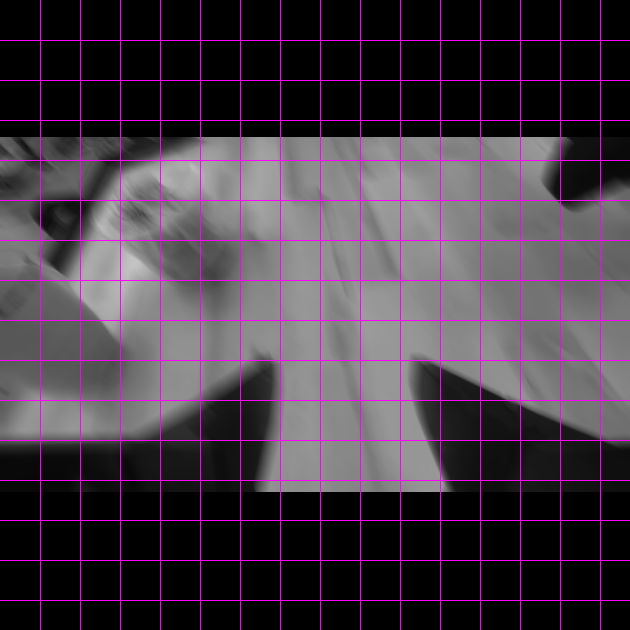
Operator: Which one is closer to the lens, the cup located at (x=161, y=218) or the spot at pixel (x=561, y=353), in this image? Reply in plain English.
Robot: The cup located at (x=161, y=218) and the spot at pixel (x=561, y=353) differ in depth, and the closer of them is the spot at pixel (x=561, y=353).
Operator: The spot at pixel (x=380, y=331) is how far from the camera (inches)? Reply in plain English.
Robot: From where the picture was taken, the spot at pixel (x=380, y=331) is about 9.4 in away.
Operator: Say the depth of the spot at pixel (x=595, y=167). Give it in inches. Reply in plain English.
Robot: The estimated depth of the spot at pixel (x=595, y=167) from the camera is 6.4 in.
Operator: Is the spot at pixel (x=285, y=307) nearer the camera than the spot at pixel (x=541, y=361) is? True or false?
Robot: false
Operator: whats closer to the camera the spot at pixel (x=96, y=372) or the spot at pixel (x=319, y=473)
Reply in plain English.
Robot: In this photo, of the spot at pixel (x=96, y=372) and the spot at pixel (x=319, y=473), the one closer to the camera is the spot at pixel (x=319, y=473).
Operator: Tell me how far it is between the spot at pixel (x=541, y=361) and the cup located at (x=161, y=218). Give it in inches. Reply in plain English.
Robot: In the real scene, the spot at pixel (x=541, y=361) and the cup located at (x=161, y=218) are separated by 11.4 in, point to point.
